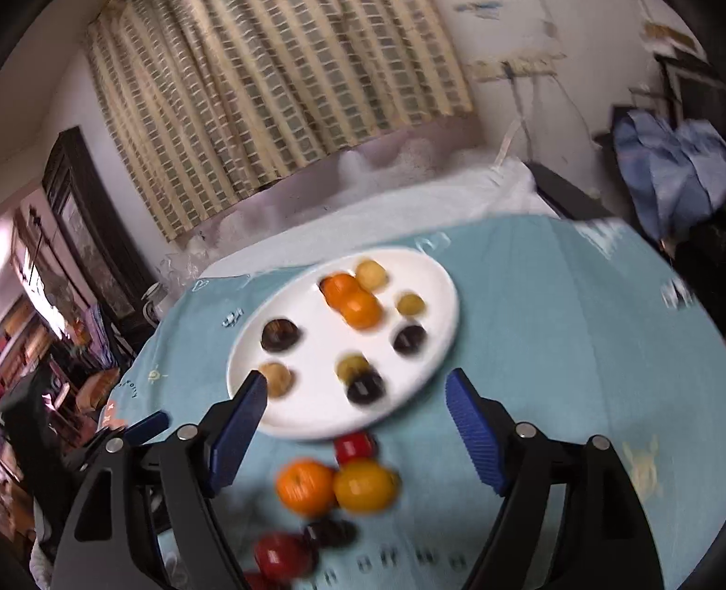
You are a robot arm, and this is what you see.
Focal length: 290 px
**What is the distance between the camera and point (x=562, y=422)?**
13.4 cm

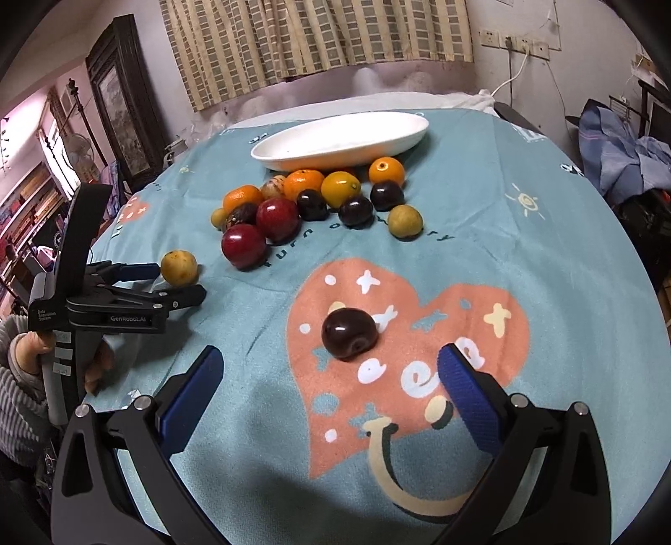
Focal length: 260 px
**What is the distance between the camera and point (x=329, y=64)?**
81.1 cm

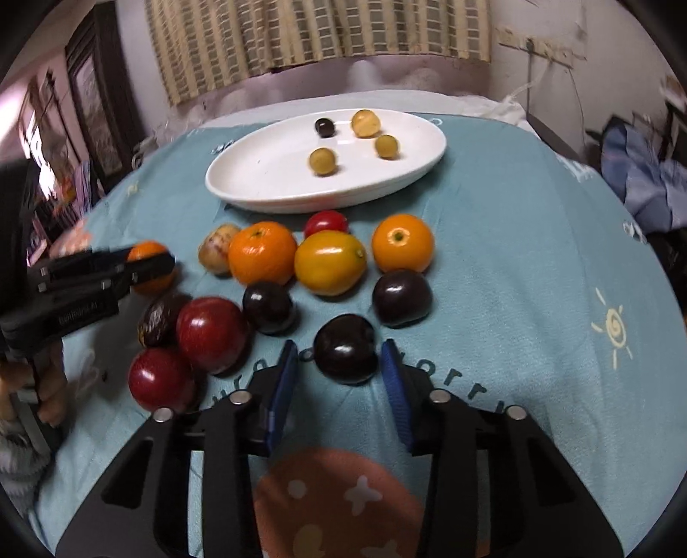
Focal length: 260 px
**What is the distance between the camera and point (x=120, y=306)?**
18.3 cm

